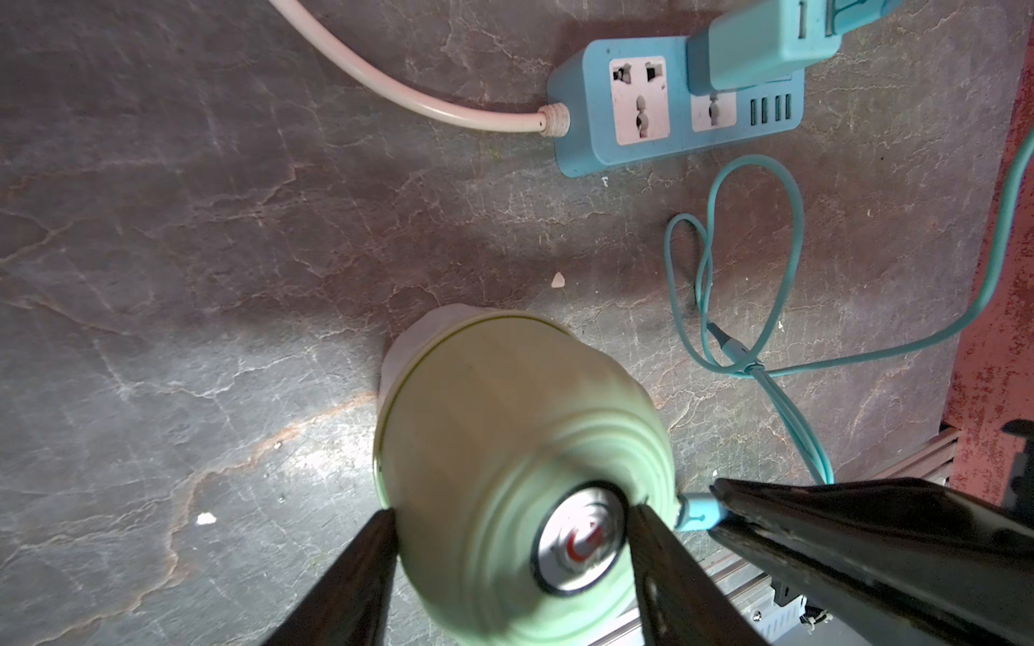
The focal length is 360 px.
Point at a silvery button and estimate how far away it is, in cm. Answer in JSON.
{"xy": [579, 540], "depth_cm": 8.7}
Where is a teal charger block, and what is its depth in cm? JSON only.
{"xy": [767, 49], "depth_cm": 14.7}
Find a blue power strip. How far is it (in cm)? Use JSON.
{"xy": [679, 147], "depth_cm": 18.6}
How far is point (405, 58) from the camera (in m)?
0.15
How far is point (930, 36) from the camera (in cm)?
31.9
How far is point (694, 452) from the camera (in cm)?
28.2
